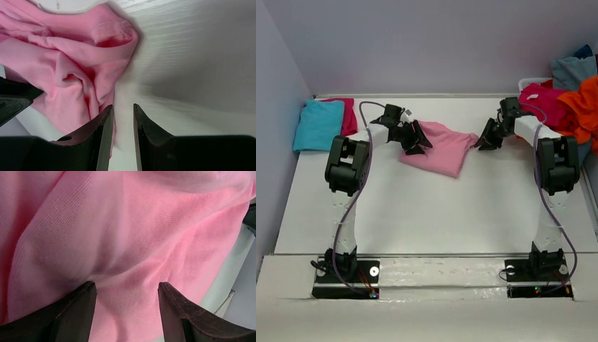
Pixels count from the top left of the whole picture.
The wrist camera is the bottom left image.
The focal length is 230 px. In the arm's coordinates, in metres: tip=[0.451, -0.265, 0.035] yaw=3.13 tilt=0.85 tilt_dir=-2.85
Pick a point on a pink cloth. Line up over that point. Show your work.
Pink cloth: at (120, 205)
Where the gripper would land: (116, 280)
Error right in the picture ~ 0.002 m
Error up in the picture ~ 0.055 m
Picture right, in the arm's axes = (cos(yaw), sin(yaw)) = (cos(3.13), sin(3.13)) = (-1.000, 0.012)
Picture up, in the arm's axes = (-sin(yaw), cos(yaw)) = (-0.012, -1.000)
Move = error right * picture right + error up * picture up = 0.002 * (-1.000, 0.012) + 0.055 * (-0.012, -1.000) = (-0.003, -0.055) m
New position = tip + move = (0.451, -0.265) + (-0.003, -0.055) = (0.448, -0.320) m
Length of the move = sqrt((-0.003)**2 + (-0.055)**2) = 0.055 m
Lined up before the move (within 0.02 m)? 0.055 >= 0.02, so no
